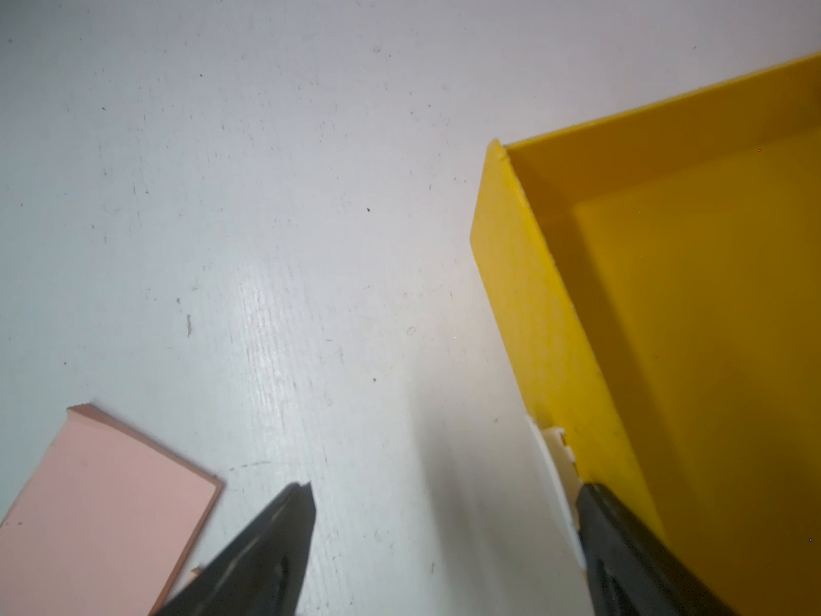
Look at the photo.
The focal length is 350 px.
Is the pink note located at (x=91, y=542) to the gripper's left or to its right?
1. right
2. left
2.
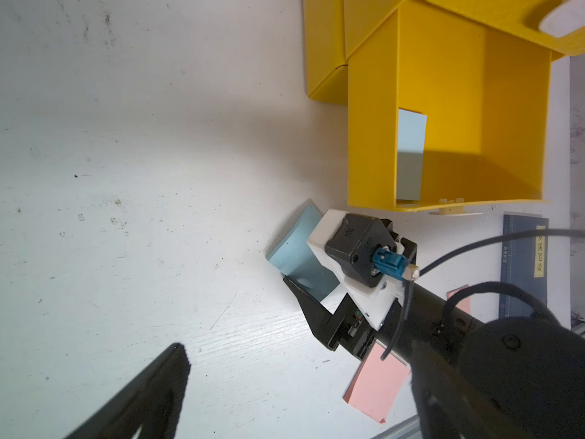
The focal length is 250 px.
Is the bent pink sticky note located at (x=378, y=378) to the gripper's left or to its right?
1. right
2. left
1.
